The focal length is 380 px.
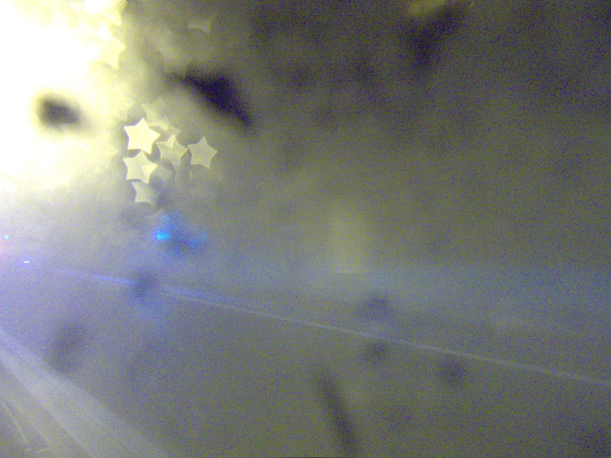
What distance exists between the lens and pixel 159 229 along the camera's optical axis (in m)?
13.3

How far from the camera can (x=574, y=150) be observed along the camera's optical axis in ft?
17.0

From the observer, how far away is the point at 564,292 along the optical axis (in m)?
5.18

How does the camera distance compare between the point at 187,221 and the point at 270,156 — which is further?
the point at 187,221

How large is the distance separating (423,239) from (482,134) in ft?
6.27

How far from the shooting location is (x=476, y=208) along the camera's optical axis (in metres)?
6.10

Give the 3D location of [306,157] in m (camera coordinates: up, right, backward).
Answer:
(1.55, 0.03, -8.49)

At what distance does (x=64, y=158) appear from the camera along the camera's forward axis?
53.9ft

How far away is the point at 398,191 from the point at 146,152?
9499mm

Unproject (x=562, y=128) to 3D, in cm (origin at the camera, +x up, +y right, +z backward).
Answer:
(137, 360, -525)

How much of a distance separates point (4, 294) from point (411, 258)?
1022 cm

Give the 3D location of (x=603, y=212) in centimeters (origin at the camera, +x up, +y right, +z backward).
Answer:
(22, 397, -497)

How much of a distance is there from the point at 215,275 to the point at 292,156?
4.15 meters

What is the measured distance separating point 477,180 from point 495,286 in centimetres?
164

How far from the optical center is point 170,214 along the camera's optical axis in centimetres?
1280

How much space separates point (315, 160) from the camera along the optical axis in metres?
8.34

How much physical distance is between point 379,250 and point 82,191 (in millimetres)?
16195

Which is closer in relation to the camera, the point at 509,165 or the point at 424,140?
the point at 509,165

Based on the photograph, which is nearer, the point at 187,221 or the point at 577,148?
the point at 577,148

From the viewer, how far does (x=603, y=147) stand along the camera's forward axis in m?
4.96

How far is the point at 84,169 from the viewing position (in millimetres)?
17071

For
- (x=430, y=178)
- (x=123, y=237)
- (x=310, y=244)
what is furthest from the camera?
(x=123, y=237)

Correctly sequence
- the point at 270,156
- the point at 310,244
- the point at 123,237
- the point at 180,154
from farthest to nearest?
the point at 123,237 > the point at 180,154 > the point at 270,156 > the point at 310,244
